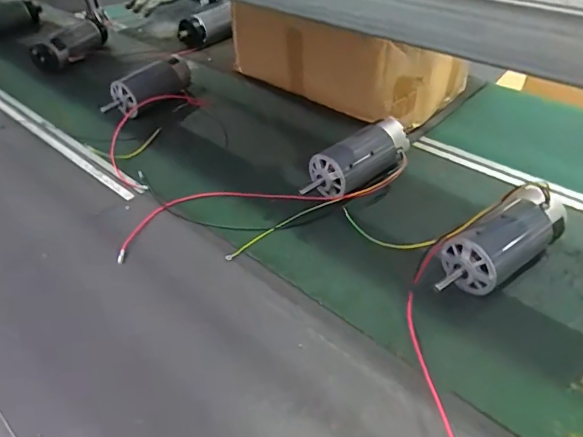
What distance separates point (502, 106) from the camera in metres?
1.053

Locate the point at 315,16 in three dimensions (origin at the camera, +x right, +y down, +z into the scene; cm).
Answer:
(1.9, -16.2, 36.8)

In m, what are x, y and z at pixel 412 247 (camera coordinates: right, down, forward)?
(0.167, 0.041, 0.639)

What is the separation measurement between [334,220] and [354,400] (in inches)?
11.57

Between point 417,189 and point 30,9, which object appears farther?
point 30,9

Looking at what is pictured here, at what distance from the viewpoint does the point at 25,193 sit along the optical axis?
2.734 feet

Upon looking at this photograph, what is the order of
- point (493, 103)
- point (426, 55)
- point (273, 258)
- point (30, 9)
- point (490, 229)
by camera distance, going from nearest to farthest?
point (490, 229) → point (273, 258) → point (426, 55) → point (493, 103) → point (30, 9)

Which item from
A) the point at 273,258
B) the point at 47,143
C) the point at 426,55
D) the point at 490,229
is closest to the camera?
the point at 490,229

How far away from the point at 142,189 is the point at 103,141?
198mm

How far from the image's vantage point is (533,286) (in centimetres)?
61.9

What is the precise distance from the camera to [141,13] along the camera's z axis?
133.8cm

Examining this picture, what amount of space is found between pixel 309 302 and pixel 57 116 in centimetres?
76.3

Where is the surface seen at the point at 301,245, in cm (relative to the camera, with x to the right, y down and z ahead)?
(1.5, 4.0, 68.2)

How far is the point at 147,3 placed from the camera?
4.210ft

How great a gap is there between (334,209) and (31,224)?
502 mm

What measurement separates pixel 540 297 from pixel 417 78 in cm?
44.7

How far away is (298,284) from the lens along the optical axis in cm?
62.6

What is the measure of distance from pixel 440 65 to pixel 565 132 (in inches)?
17.13

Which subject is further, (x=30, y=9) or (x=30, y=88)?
(x=30, y=9)

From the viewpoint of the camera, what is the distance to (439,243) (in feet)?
2.000

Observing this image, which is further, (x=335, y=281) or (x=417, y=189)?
(x=417, y=189)

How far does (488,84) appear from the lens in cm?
104.9

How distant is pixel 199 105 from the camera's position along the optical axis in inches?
38.25
